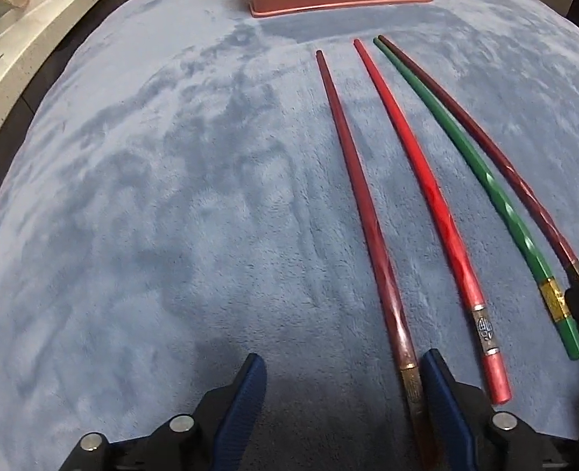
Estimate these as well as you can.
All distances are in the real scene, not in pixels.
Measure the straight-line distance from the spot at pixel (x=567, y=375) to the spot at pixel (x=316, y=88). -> 203 mm
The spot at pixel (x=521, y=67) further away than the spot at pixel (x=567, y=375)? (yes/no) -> Yes
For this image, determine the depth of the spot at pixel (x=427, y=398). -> 98 mm
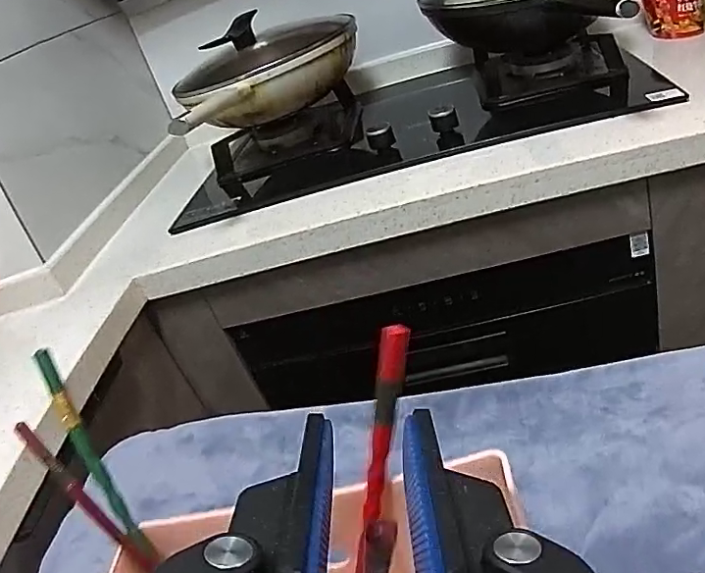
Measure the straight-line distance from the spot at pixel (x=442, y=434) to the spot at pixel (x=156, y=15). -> 1107 mm
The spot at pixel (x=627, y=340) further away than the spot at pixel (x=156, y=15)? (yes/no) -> No
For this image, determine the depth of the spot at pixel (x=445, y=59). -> 1146 mm
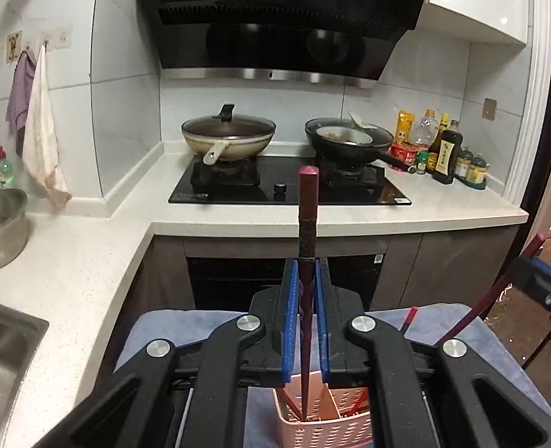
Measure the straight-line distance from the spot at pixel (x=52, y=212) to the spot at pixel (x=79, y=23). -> 532 mm
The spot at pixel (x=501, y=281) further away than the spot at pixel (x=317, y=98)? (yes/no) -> No
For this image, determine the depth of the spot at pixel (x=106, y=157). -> 706 mm
